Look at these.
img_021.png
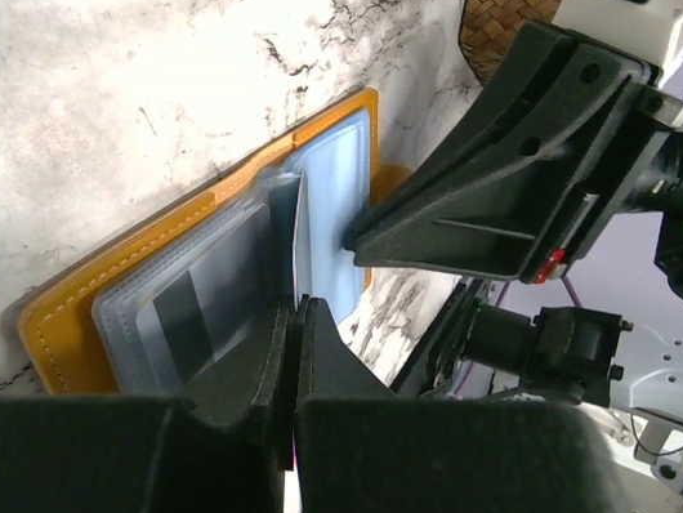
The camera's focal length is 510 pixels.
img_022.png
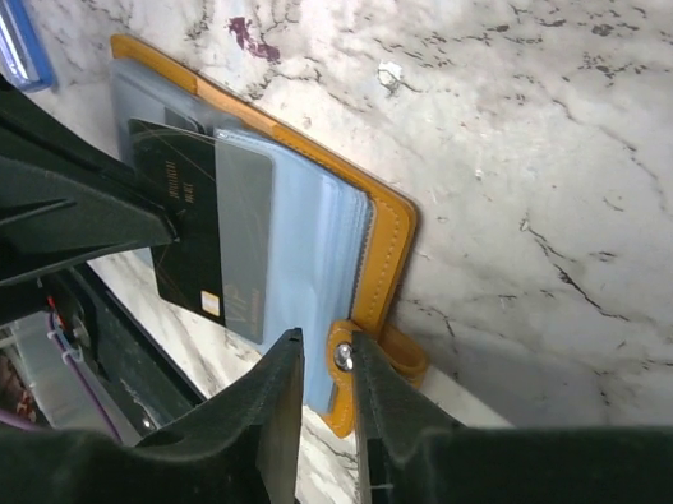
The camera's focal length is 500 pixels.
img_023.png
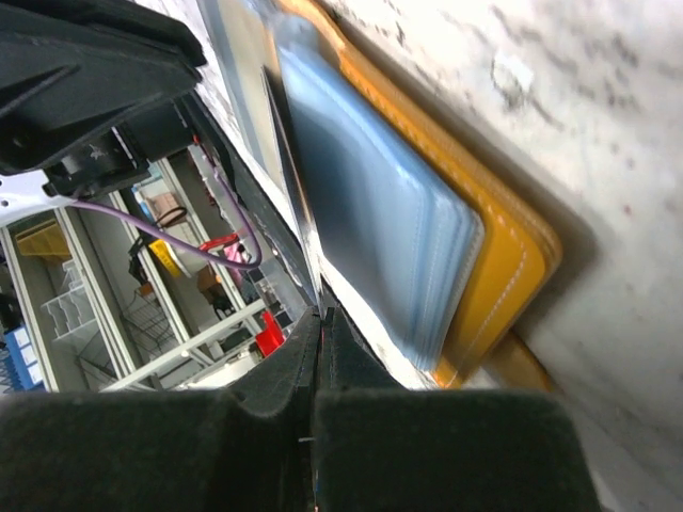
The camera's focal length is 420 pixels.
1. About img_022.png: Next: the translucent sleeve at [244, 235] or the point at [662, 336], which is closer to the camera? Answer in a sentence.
Of the translucent sleeve at [244, 235] and the point at [662, 336], the shallower in depth is the point at [662, 336].
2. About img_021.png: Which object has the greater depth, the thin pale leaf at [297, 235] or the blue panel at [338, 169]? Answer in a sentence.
Of the thin pale leaf at [297, 235] and the blue panel at [338, 169], the more remote from the camera is the blue panel.
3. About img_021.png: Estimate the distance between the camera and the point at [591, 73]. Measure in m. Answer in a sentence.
Along the camera's viewing axis, the point at [591, 73] is 0.191 metres out.
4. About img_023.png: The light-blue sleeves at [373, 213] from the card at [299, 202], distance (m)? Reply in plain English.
Straight-line distance, the light-blue sleeves at [373, 213] to the card at [299, 202]: 0.050 metres.
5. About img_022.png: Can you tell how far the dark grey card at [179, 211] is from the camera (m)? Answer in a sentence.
The distance from the camera to the dark grey card at [179, 211] is 0.188 metres.
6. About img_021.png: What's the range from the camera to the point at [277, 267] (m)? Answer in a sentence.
Seen from the camera, the point at [277, 267] lies at a depth of 0.173 metres.
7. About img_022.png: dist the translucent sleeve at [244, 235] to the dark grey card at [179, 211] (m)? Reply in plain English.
Straight-line distance, the translucent sleeve at [244, 235] to the dark grey card at [179, 211]: 0.029 metres.
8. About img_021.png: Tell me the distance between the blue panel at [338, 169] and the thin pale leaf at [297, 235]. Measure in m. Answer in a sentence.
From the blue panel at [338, 169] to the thin pale leaf at [297, 235] it is 0.041 metres.
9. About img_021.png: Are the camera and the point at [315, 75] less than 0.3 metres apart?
Yes
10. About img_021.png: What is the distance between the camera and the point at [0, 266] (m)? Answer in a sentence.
The point at [0, 266] appears at a camera distance of 0.096 metres.
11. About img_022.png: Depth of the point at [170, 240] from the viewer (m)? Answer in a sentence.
The point at [170, 240] lies at roughly 0.190 metres from the camera.
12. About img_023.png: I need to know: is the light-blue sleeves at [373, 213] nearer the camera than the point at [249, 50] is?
Yes
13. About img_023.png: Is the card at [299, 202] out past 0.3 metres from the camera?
No
